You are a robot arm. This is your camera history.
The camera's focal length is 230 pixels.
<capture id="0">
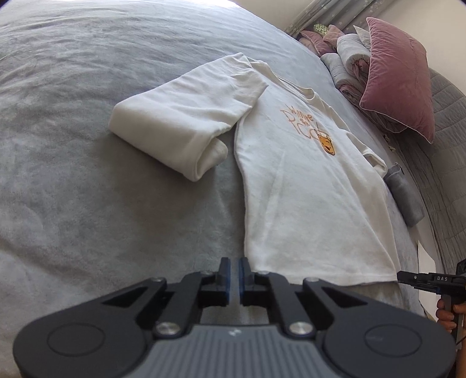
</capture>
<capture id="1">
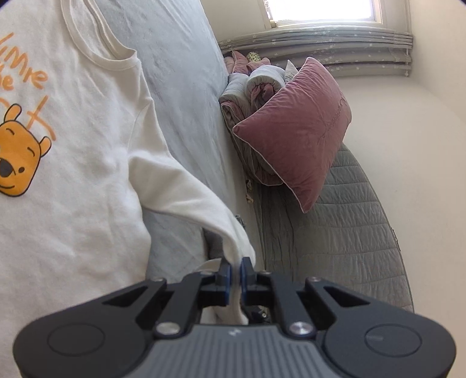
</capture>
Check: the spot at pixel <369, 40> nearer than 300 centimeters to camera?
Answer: Yes.
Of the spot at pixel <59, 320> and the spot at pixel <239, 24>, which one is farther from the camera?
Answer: The spot at pixel <239, 24>.
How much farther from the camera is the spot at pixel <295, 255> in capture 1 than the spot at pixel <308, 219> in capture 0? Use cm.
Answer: 61.8 centimeters.
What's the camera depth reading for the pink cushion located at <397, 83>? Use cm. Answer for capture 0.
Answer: 72.3 centimeters.
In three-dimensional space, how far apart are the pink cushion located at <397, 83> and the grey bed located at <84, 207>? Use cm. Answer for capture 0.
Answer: 112.6 centimeters.
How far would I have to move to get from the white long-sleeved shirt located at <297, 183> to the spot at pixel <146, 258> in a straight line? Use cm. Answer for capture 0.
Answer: 18.9 centimeters.
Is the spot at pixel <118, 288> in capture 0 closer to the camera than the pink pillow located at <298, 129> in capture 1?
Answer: Yes.
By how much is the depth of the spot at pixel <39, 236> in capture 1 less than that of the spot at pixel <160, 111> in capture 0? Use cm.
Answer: 7.4 centimeters.
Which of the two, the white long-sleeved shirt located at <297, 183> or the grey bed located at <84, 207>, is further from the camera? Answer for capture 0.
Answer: The white long-sleeved shirt.
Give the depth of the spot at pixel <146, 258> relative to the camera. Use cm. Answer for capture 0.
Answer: 14.0 centimeters.
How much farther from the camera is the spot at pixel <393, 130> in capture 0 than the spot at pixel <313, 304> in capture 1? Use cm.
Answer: 92.3 centimeters.
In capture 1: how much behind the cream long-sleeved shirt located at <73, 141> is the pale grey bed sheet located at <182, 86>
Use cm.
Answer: 29.7 centimeters.
